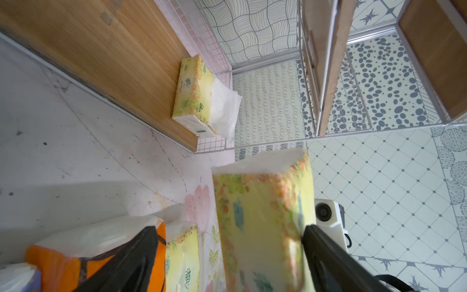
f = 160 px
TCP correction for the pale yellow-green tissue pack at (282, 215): 1.0 inches to the right, then 0.9 inches up
